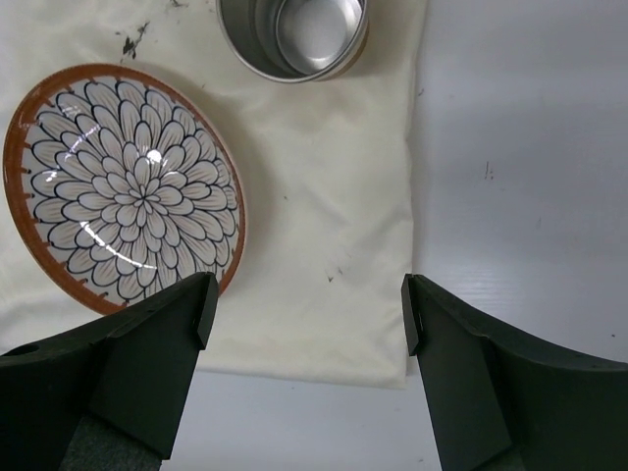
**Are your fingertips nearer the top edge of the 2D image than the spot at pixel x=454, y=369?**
Yes.

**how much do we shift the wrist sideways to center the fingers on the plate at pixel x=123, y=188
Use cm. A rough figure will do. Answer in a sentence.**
The horizontal offset in the image from the tool tip to the plate at pixel x=123, y=188 is 16 cm left.

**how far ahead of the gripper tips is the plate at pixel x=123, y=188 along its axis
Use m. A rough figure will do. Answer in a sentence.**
In the gripper's forward direction, the gap from the tips to the plate at pixel x=123, y=188 measures 0.15 m.

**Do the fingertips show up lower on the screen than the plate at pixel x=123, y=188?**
Yes.

